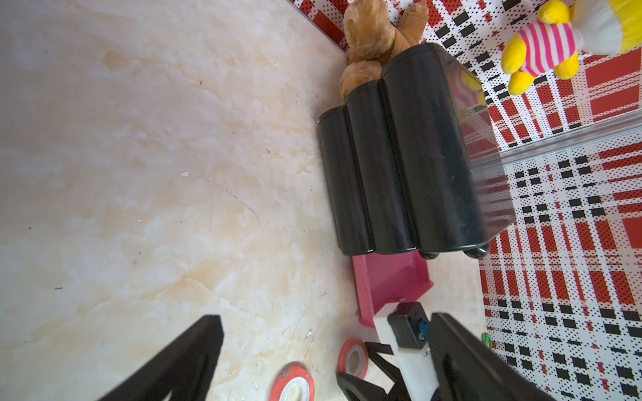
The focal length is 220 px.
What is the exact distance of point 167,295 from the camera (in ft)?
0.65

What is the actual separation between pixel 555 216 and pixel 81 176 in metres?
0.96

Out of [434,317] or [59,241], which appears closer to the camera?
[434,317]

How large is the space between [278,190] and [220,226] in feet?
0.27

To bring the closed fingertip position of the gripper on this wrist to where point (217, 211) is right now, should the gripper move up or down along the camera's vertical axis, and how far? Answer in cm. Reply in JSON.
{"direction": "up", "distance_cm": 3.8}

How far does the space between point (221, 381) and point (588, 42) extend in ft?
2.06

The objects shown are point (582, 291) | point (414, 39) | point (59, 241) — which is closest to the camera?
point (59, 241)

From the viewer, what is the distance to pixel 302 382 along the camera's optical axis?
0.837ft

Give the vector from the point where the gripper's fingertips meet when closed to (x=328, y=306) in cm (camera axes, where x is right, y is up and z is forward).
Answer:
(0.9, -8.7, 20.9)

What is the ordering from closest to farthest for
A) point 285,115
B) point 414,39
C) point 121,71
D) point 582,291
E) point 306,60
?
point 121,71, point 285,115, point 306,60, point 414,39, point 582,291

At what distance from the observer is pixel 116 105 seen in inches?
7.90

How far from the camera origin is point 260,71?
0.31m

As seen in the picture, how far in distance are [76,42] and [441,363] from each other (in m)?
0.33

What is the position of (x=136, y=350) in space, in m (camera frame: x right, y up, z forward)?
(-0.148, -0.114, 0.179)

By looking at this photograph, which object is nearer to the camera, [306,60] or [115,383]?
[115,383]

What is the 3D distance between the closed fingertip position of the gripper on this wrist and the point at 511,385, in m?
0.06

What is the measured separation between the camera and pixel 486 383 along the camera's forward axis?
6.4 centimetres

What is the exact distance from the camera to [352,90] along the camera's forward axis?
275 millimetres

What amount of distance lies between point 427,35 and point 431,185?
1.328 feet

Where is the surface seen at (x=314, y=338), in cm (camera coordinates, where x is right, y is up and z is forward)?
(-1.0, -16.5, 28.2)

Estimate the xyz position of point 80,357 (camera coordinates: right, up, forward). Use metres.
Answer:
(-0.172, -0.106, 0.160)

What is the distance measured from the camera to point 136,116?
20.8 centimetres

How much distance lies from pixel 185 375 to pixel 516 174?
93.6cm

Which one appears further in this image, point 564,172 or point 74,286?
point 564,172

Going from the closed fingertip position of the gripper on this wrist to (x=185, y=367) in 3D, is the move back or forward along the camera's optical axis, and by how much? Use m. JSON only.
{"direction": "back", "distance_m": 0.020}

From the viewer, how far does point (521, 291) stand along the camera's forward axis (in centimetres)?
65.0

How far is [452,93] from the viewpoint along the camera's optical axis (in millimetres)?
226
